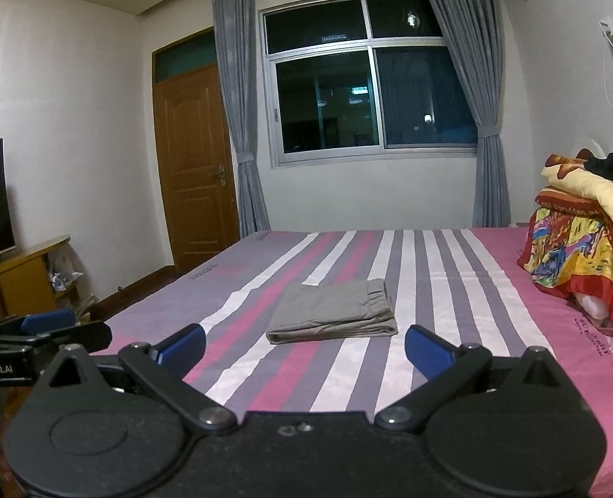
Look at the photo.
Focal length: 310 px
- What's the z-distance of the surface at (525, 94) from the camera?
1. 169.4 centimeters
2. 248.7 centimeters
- 1.
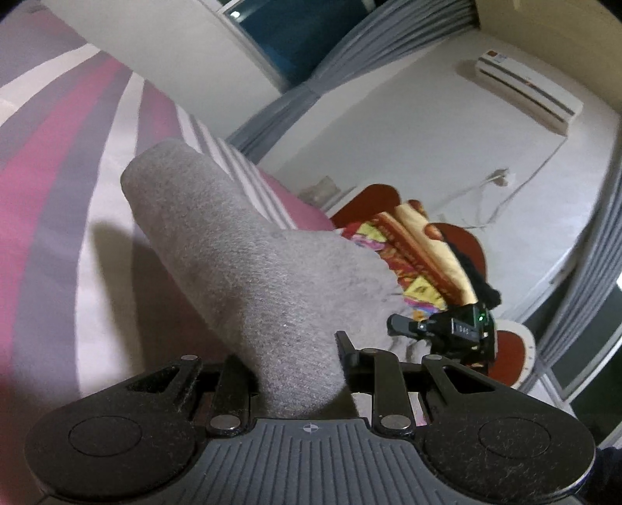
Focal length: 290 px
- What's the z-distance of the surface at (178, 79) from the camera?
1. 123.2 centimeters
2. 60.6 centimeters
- 1.
